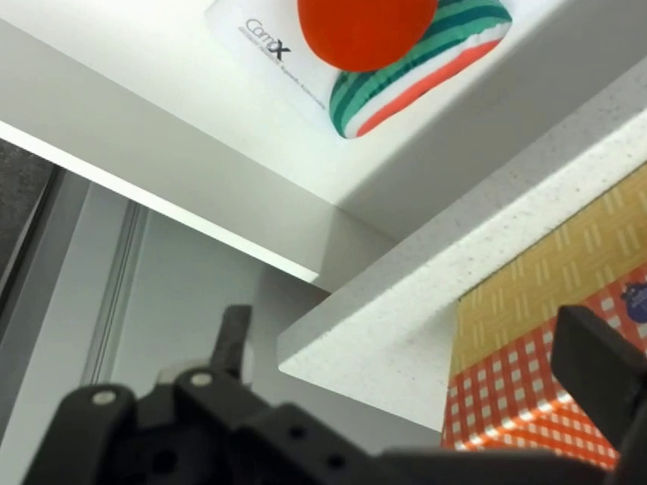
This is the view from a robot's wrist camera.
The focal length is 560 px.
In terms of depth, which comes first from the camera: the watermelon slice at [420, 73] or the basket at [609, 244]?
the basket

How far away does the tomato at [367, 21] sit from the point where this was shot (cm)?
I'd estimate 31.8 cm.

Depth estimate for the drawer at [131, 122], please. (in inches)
It's 16.0 in away.

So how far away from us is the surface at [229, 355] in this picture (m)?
Looks like 0.127 m.

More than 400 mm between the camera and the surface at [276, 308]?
yes

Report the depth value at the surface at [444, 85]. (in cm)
Depth: 44.0 cm.

